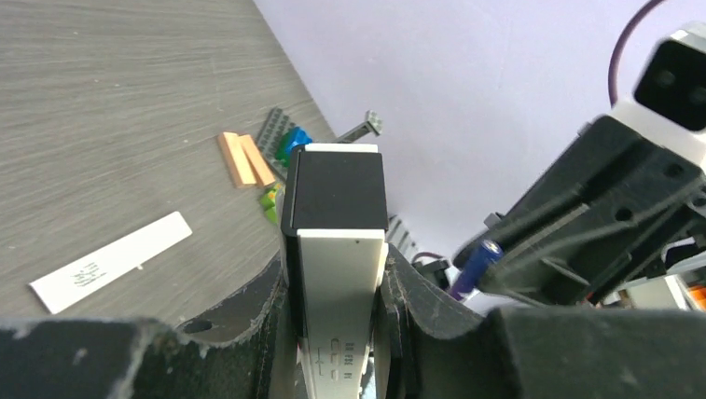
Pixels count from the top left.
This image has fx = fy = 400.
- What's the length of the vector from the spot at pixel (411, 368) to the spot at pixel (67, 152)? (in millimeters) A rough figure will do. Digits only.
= 399
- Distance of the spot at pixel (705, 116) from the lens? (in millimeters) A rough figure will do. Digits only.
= 206
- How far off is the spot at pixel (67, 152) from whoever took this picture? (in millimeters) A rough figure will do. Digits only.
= 355
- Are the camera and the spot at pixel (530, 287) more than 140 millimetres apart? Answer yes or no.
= yes
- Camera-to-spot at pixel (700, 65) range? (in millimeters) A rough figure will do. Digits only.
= 197
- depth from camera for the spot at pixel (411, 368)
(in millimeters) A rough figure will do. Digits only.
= 65
